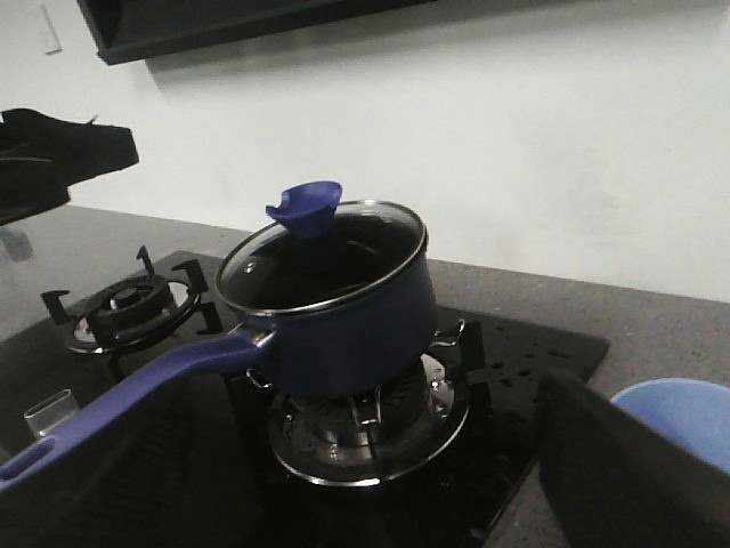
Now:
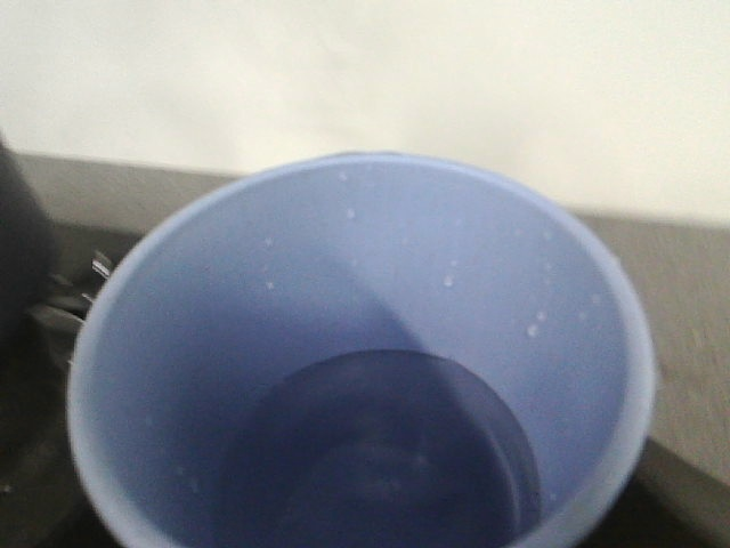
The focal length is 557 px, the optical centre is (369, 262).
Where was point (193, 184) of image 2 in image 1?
[484, 272]
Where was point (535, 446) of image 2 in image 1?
out of view
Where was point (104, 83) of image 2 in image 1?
[429, 204]
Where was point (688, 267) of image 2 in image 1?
out of view
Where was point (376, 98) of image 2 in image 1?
[634, 217]
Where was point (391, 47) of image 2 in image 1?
[648, 183]
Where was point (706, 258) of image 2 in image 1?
out of view
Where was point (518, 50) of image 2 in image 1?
out of view
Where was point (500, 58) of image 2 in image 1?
out of view
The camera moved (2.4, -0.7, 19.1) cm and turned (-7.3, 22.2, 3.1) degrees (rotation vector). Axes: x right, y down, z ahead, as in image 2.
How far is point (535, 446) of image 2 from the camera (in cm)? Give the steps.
In image 1: out of view, so can't triangulate
Depth by eye ≈ 11.5 cm
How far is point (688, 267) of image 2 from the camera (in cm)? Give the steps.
In image 1: out of view, so can't triangulate
Depth by eye ≈ 35.7 cm
